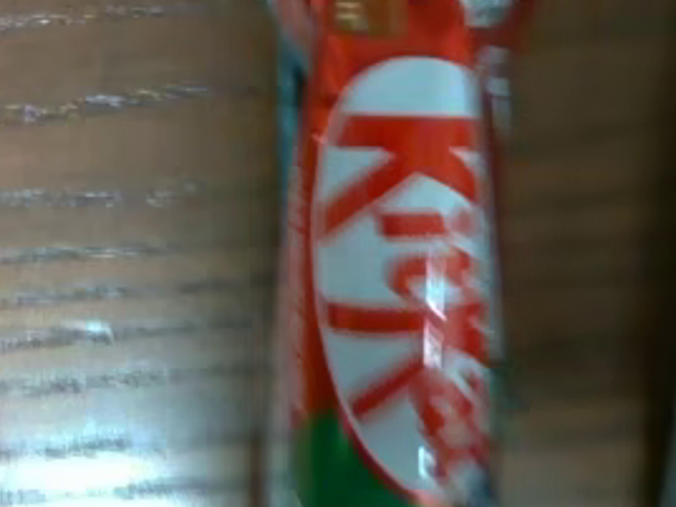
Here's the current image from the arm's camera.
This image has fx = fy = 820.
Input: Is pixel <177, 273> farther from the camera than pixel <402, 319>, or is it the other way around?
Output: pixel <177, 273>
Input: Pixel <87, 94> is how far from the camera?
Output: 3.9 inches
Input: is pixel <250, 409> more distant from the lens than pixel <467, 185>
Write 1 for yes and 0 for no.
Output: 1
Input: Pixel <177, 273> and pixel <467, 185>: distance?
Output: 1.7 inches
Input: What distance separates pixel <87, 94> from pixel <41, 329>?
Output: 1.1 inches
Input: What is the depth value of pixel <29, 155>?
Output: 4.0 inches
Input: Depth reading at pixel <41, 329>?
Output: 4.1 inches
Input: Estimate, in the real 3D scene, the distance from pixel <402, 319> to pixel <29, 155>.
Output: 2.1 inches
